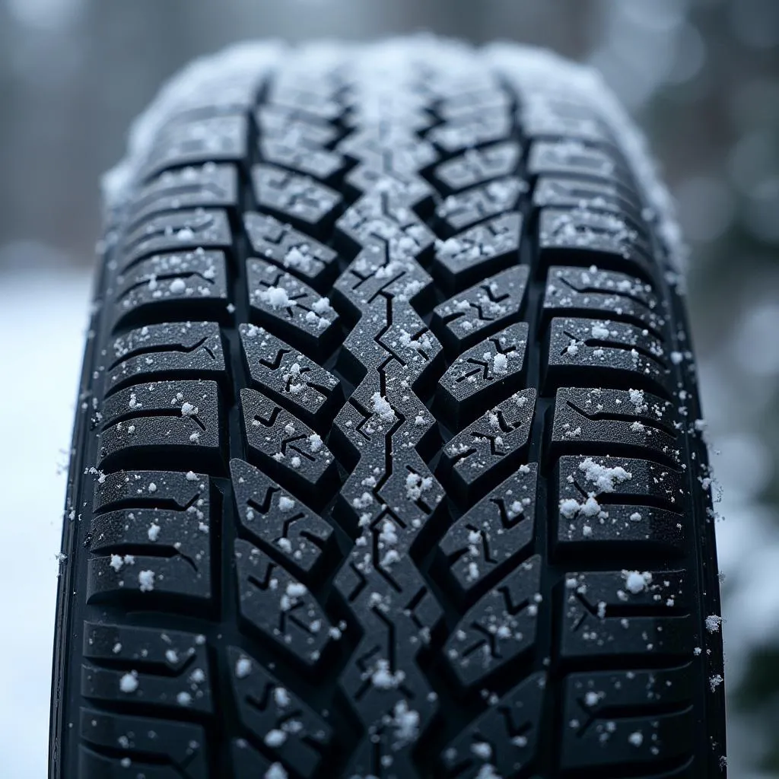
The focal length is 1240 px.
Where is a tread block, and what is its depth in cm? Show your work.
Position in the image: (491, 532)
Opposite edges: (454, 587), (537, 464)
Size in the image = sqrt((537 - 454)**2 + (587 - 464)**2) = 148 px
Real size ~ 4.6 cm
Depth = focal length * real size / size in the image = 1240 * 4.6 / 148 = 38.5 cm
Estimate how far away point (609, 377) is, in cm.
41.7
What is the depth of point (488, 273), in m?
0.442
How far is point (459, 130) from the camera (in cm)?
49.8
